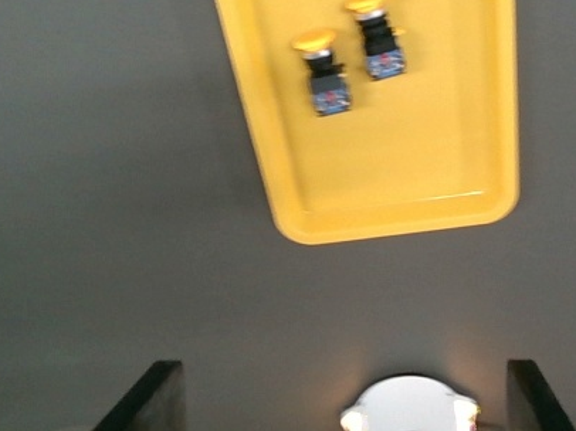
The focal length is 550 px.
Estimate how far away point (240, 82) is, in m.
0.53
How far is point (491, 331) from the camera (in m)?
0.73
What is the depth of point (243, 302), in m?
0.70
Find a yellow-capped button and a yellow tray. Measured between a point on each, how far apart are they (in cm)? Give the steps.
Yellow-capped button: at (318, 38), depth ≈ 51.9 cm
Yellow tray: at (422, 155), depth ≈ 60.3 cm
Offset in the image plane ≈ 14.9 cm
Depth offset = 60.3 - 51.9 = 8.4 cm
Straight-line distance = √(offset in the image plane² + depth offset²) = √(14.9² + 8.4²) = 17.1 cm
